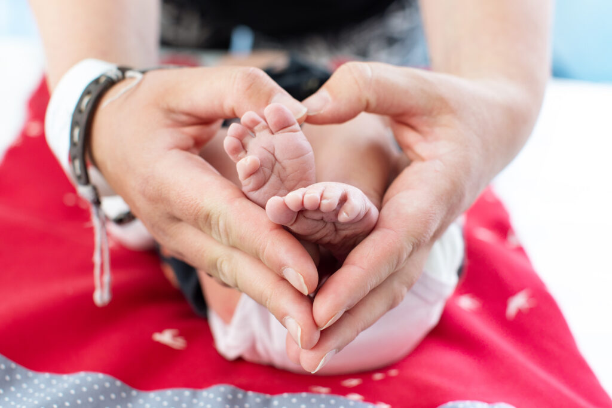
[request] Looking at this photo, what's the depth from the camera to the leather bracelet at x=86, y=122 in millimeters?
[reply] approximately 424mm
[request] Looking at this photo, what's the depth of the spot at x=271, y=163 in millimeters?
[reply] approximately 352mm
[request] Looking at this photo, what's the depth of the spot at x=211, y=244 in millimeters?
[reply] approximately 385mm
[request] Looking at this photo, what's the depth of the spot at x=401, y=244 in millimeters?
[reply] approximately 365mm
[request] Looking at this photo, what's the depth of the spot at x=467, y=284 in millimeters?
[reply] approximately 518mm
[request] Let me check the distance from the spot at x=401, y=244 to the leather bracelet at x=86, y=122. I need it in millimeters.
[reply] approximately 183mm
